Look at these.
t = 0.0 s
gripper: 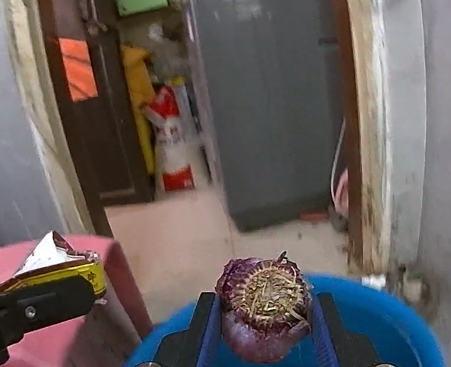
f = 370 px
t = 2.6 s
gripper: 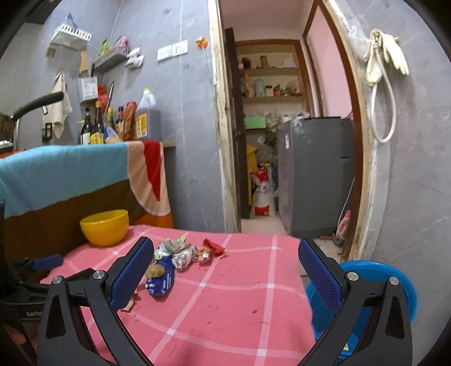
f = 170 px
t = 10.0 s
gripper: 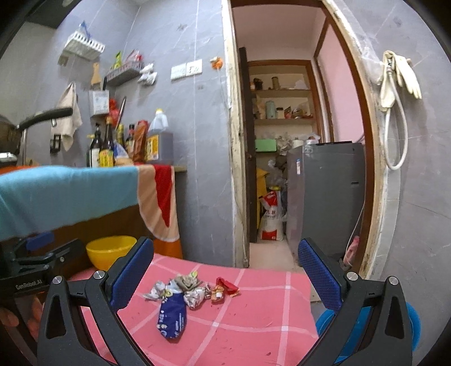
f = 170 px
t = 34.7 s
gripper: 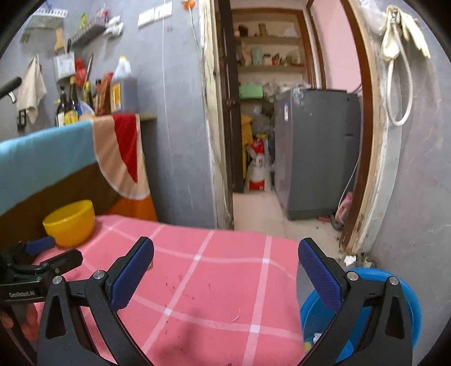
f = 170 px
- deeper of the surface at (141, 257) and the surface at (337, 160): The surface at (337, 160).
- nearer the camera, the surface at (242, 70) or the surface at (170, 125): The surface at (170, 125).
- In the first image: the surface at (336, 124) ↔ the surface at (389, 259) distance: 45.0 cm.
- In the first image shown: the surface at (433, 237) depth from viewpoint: 73.3 cm.
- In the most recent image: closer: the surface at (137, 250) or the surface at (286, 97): The surface at (137, 250).
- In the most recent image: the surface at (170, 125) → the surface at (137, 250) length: 58.5 cm.
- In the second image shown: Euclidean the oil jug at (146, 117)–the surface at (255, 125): 128.5 cm.
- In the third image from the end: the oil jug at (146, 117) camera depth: 55.0 cm.
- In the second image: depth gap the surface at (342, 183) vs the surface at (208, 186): 19.5 cm.
